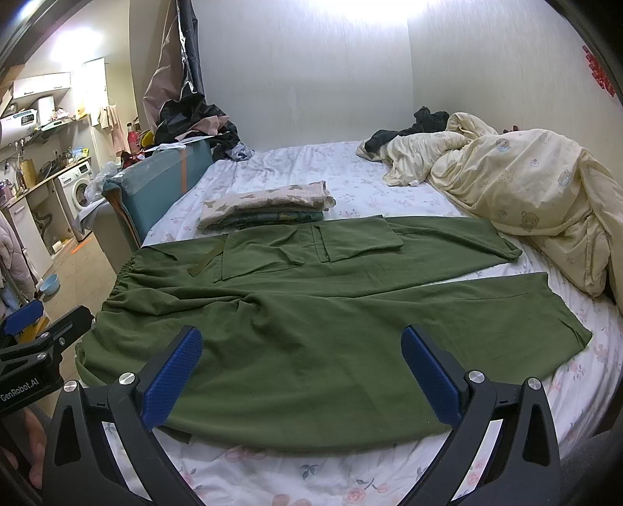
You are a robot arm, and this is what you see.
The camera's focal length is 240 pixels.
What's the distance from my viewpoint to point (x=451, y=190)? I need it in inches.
25.4in
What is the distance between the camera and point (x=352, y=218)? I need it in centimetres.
56.5cm
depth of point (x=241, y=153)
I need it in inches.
50.7in
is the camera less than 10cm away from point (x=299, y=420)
nope
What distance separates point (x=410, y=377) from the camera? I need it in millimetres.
238mm
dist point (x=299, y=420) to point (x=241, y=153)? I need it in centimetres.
138.1cm
